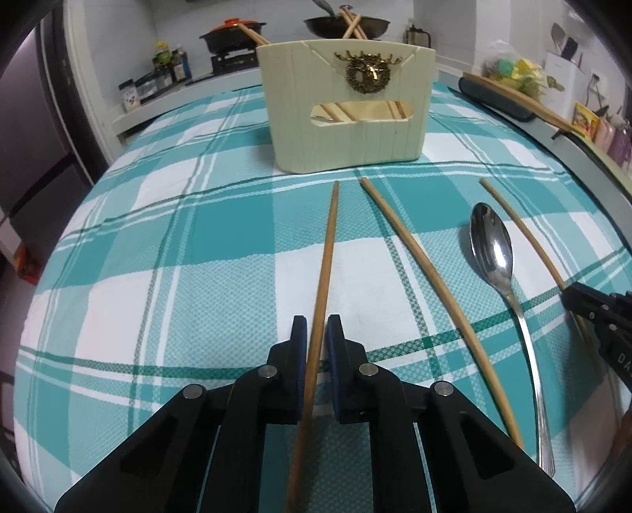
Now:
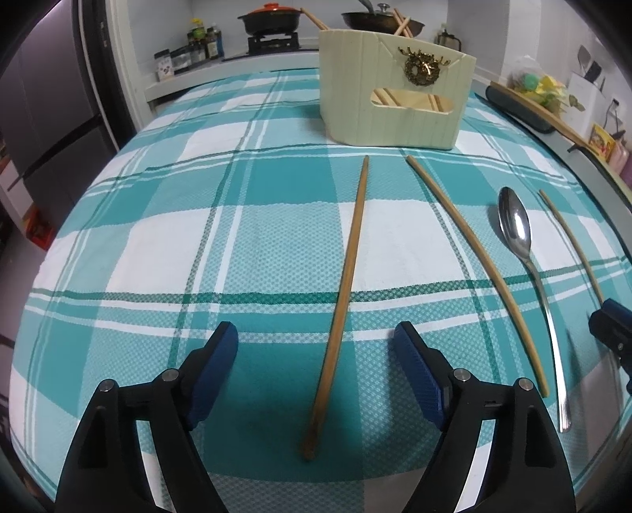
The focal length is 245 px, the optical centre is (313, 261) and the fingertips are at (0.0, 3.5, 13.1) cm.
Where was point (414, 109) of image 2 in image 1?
[366, 121]
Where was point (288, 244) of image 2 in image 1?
[220, 311]
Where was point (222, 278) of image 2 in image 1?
[162, 350]
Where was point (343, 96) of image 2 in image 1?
[282, 119]
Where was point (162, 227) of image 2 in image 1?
[113, 291]
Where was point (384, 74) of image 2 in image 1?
[324, 87]
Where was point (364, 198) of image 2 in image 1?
[304, 243]
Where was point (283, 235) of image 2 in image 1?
[215, 300]
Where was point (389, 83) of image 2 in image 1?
[332, 95]
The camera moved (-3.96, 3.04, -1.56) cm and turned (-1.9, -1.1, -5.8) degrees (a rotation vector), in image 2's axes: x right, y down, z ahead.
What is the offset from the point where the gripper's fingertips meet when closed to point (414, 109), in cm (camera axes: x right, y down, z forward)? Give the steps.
Match in image 1: (366, 121)
Lens distortion: too large to triangulate
Depth ≈ 19.5 cm
Right of the camera ≈ 10.1 cm
Down from the camera ≈ -15.3 cm
Offset = (right, down, depth) − fingertips = (10.1, -15.3, 19.5) − (0.0, 3.5, 13.1) = (10.1, -18.8, 6.4) cm
Between the fingers? no
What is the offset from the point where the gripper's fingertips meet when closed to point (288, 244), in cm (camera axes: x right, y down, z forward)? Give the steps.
Match in image 1: (220, 311)
Lens distortion: too large to triangulate
Depth ≈ 15.3 cm
Right of the camera = (x − centre x) × depth ÷ focal length = (288 − 313) × 15.3 ÷ 245 = -1.6 cm
Down from the camera = (y − centre y) × depth ÷ focal length = (244 − 261) × 15.3 ÷ 245 = -1.1 cm
Offset = (right, down, depth) − fingertips = (-1.6, -1.1, 15.3) − (0.0, 3.5, 13.1) = (-1.6, -4.6, 2.2) cm
Between the fingers? no
